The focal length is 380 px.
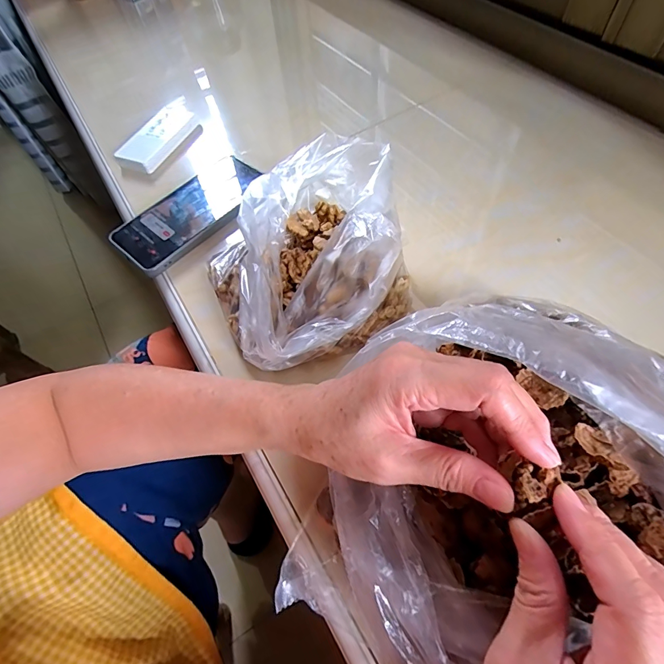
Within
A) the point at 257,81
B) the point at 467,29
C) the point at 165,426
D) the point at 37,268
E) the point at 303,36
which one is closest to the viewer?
the point at 165,426

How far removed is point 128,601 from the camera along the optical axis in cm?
34.7

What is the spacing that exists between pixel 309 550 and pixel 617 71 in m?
0.60

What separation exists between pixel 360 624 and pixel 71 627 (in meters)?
0.28

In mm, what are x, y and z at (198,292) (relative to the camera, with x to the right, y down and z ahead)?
(-125, -37, 360)

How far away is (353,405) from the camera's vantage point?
192 millimetres

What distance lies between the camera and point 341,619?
22.0 cm

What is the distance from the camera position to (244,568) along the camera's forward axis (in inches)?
25.48

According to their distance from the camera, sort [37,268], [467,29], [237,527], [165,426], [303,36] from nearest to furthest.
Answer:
[165,426]
[467,29]
[237,527]
[303,36]
[37,268]

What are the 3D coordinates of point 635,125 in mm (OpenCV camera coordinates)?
(351, -239, 444)

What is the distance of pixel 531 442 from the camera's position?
165mm

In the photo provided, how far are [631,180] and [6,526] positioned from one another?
0.67 metres

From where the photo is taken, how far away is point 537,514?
164mm

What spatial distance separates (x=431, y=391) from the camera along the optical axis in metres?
0.17

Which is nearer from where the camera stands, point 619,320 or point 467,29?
point 619,320

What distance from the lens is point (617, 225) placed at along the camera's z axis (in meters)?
0.36

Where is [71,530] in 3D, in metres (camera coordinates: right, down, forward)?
(-0.218, 0.167, 0.322)

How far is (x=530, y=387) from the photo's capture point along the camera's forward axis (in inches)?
9.65

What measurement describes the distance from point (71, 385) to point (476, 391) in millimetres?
274

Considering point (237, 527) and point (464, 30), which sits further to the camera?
point (237, 527)

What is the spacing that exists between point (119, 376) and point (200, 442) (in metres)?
0.08

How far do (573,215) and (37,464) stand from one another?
485 mm

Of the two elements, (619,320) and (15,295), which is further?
(15,295)
